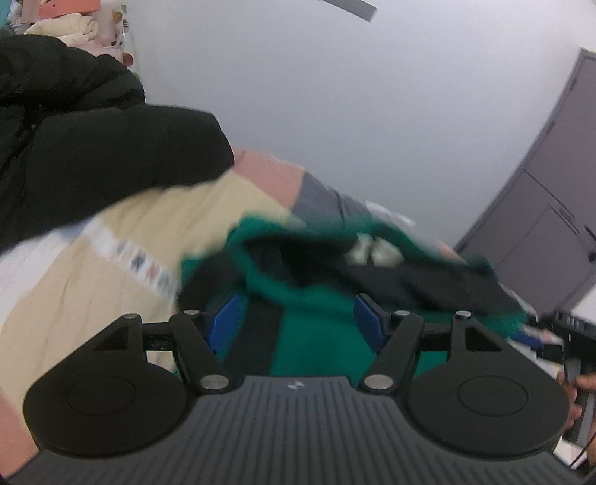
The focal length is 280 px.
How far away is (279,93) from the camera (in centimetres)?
128.2

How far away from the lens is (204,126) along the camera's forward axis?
42.7 cm

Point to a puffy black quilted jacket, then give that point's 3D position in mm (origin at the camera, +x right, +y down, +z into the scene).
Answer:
(86, 149), at (-288, -123, 277)

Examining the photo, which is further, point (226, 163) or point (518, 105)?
point (518, 105)

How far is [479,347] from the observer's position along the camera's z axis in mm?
74

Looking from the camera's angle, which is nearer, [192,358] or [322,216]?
[192,358]

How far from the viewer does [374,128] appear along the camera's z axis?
138.3cm

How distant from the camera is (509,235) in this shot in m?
1.453

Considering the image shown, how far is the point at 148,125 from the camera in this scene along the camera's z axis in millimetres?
345

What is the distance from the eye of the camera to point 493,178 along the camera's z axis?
1.514 m

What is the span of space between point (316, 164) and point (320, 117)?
0.282 m

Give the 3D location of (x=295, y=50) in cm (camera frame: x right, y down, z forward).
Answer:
(-2.5, -92.5, 112.7)

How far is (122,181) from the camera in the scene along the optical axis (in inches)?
12.75

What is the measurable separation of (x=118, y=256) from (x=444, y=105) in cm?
159.6

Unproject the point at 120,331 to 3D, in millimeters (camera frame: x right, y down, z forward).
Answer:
(-62, 32, 79)

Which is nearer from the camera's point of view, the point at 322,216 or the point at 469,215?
the point at 322,216

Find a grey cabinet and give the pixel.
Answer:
[551,209]

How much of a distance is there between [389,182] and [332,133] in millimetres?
459

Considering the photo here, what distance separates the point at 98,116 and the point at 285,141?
1.247 metres
